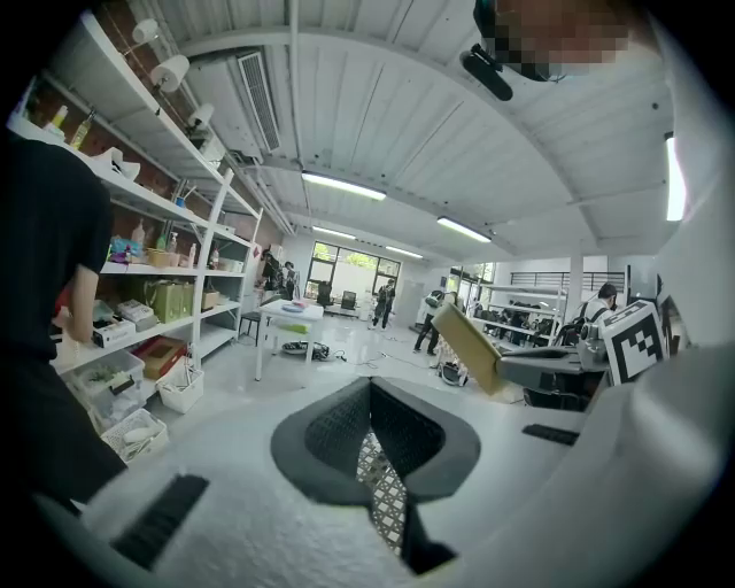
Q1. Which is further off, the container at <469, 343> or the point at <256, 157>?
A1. The point at <256, 157>.

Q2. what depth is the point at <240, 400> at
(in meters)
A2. 1.18 meters.

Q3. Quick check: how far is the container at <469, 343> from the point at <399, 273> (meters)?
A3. 4.98 meters.

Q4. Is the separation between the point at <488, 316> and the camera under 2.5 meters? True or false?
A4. False.

